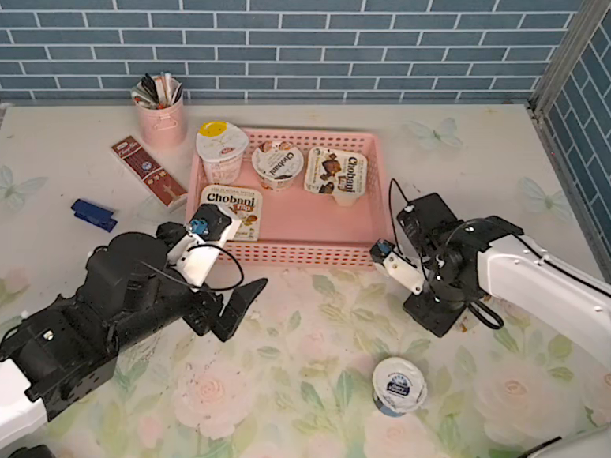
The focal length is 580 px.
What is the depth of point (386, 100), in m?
1.28
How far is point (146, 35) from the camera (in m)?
1.13
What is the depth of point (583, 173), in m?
1.13
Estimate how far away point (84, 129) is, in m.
1.20
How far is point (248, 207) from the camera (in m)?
1.01
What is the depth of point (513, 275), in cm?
58.6
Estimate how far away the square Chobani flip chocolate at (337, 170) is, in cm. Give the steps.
True size ≈ 11.7 cm
Opposite edges: (305, 170), (369, 170)
Size in the image = 369 - 305 = 64 px
Depth = focal length * true size / size in the image = 580 * 11.7 / 64 = 106.0 cm
